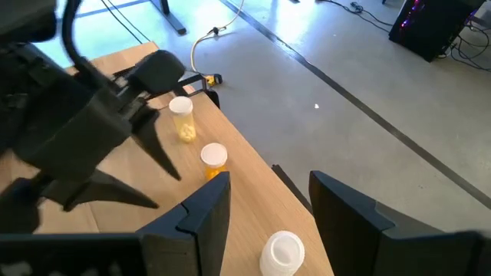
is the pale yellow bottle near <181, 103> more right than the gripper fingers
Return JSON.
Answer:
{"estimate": false}
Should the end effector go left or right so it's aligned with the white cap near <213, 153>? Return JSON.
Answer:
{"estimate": "left"}
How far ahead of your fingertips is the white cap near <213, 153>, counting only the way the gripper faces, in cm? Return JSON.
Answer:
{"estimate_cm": 13.4}
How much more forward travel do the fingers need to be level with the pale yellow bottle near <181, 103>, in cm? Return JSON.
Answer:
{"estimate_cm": 19.2}
